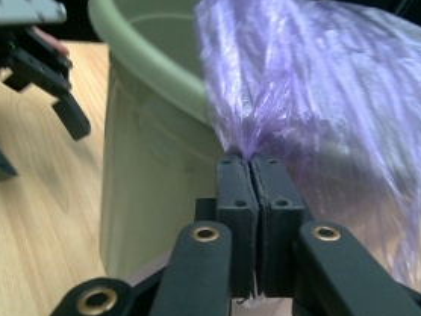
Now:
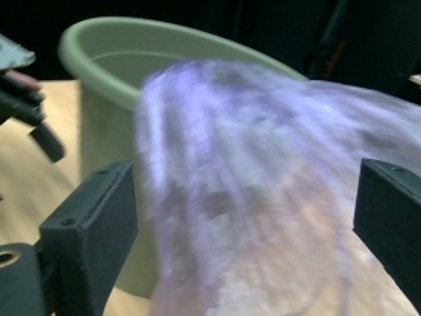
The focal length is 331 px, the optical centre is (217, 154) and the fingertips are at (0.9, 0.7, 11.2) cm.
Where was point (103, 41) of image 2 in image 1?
out of view
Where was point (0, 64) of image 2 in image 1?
[28, 13]
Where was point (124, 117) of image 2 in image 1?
[162, 107]
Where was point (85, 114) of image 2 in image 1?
[114, 92]
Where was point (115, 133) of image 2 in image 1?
[150, 129]
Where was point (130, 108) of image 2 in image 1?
[174, 100]
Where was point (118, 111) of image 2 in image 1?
[156, 98]
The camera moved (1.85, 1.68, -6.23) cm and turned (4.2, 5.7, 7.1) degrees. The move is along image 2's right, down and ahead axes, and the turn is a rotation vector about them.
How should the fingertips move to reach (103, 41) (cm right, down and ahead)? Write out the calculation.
In image 1: out of view, so can't triangulate
Depth ≈ 28.5 cm
Right of the camera = (x − centre x) × depth / focal length = (103 − 217) × 28.5 / 331 = -9.8 cm
Down from the camera = (y − centre y) × depth / focal length = (41 − 154) × 28.5 / 331 = -9.7 cm
From the fingertips = (right, down, depth) − fingertips = (-9.8, -9.7, 28.5) − (0.9, 0.7, 11.2) = (-10.7, -10.4, 17.3) cm
Would closing now pinch that exact spot? no
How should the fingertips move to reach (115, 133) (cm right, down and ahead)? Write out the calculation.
In image 1: (150, 129)
Lens distortion: small
Corrected for the turn = (150, 129) rotated by (-4.2, -5.7, -7.1) degrees = (114, 164)
Disparity in y = 164 − 133 = 31 px
Pixels from centre = 164 − 154 = 10 px
Depth = (focal length × move down − pixels from centre × move ahead) / disparity = (331 × 1.68 − 10 × (-6.23)) / 31 = (556.08 − (-62.3)) / 31 = 618.38 / 31 = 19.9 cm
Right of the camera = (x − centre x) × depth / focal length = (115 − 217) × 19.9 / 331 = -6.1 cm
Down from the camera = (y − centre y) × depth / focal length = (133 − 154) × 19.9 / 331 = -1.3 cm
From the fingertips = (right, down, depth) − fingertips = (-6.1, -1.3, 19.9) − (0.9, 0.7, 11.2) = (-7.0, -2.0, 8.7) cm
Would closing now pinch that exact spot? no
